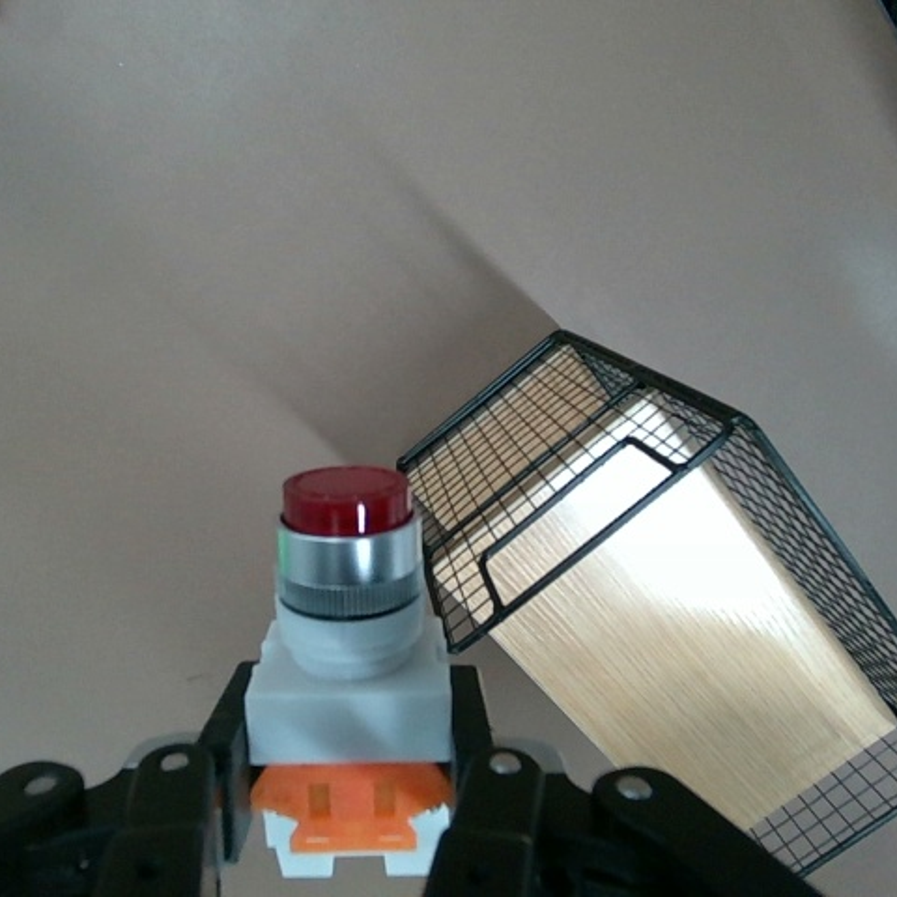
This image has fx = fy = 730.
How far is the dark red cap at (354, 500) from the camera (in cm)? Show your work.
Actual span ≈ 2.3 cm
Edge pixels: (284, 500), (410, 500)
Span in the image = 410 - 284 = 126 px
Depth = focal length · actual span / span in the image = 730 · 2.3 / 126 = 13.3 cm
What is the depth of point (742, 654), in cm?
42.3
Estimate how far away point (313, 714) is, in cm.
13.0
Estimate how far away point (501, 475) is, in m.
0.41
